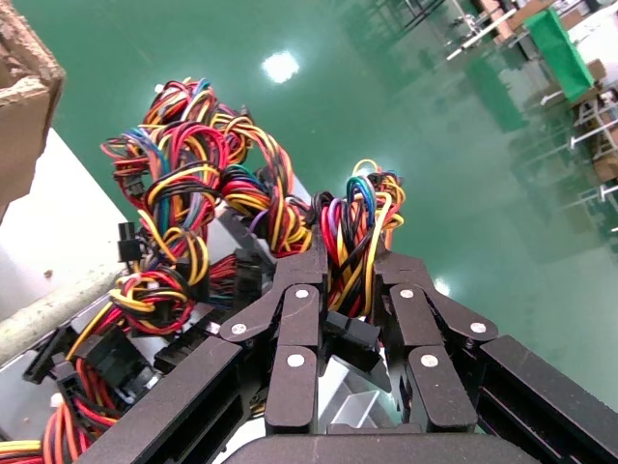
- Give the depth of the point at x=604, y=308 relative to the camera. Measure in meters. Answer in a sentence.
- The point at x=604, y=308 sits about 4.44 m away.
- Give the depth of the point at x=309, y=281 relative to the camera. Measure in meters. Answer in a sentence.
- The point at x=309, y=281 sits about 0.12 m away.
- Give the depth of the point at x=156, y=312 relative to the camera. Measure in meters. Answer in a sentence.
- The point at x=156, y=312 sits about 0.20 m away.
